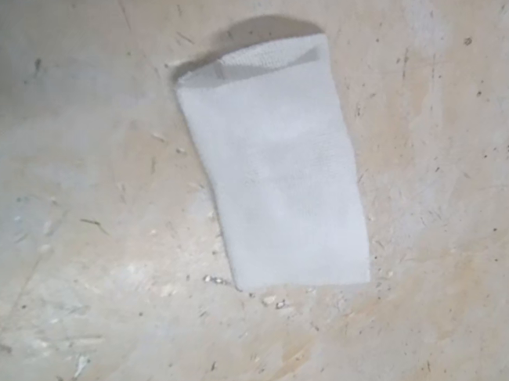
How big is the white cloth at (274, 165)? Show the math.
True size ~ 8.3 cm
Opposite edges: (247, 47), (302, 284)
Size in the image = sqrt((302 - 247)**2 + (284 - 47)**2) = 243 px
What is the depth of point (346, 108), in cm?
17.6
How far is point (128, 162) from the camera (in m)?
0.150
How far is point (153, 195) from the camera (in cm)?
15.7
